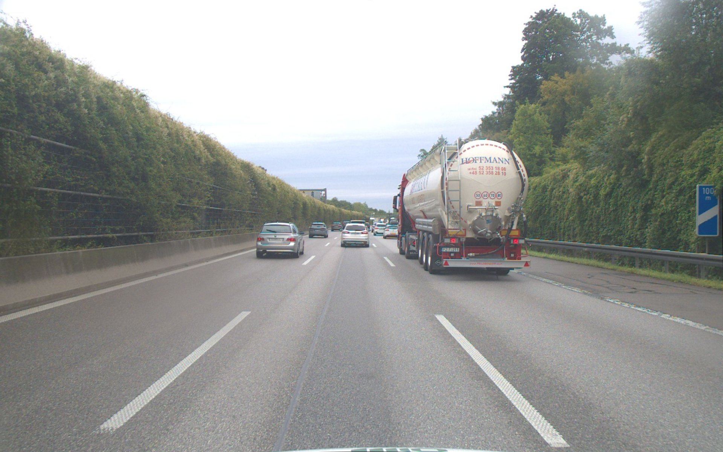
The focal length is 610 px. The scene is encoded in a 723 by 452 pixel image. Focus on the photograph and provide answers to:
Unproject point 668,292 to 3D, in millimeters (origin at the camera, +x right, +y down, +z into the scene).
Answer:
(6801, 1512, 13740)

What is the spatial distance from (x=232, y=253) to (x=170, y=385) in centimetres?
2291

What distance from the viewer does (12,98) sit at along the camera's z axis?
36.4 ft

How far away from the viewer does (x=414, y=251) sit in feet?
83.6

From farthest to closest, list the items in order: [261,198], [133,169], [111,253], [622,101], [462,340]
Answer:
1. [261,198]
2. [622,101]
3. [133,169]
4. [111,253]
5. [462,340]

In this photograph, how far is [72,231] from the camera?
14323 millimetres

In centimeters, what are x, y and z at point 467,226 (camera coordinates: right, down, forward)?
(265, 12, 1608)

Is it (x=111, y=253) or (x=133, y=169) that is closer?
(x=111, y=253)

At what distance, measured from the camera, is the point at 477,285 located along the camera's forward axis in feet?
49.9

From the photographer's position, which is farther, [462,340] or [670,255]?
[670,255]

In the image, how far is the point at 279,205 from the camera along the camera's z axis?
49.8 metres

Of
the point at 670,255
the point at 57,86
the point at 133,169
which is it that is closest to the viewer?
the point at 57,86

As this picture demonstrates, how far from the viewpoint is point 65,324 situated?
8907mm

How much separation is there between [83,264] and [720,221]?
17806 mm

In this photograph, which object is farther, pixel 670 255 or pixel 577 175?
pixel 577 175

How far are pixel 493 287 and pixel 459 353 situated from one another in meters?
8.50

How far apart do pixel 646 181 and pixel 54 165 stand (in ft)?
67.3

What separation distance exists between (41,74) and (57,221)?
2973 millimetres

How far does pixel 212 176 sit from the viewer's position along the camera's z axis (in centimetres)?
2860

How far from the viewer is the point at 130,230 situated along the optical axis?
705 inches

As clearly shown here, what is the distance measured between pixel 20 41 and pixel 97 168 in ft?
14.5

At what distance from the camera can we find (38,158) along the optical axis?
39.4 feet

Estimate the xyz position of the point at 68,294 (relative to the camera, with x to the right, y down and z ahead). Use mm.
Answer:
(-5979, 1376, 12151)
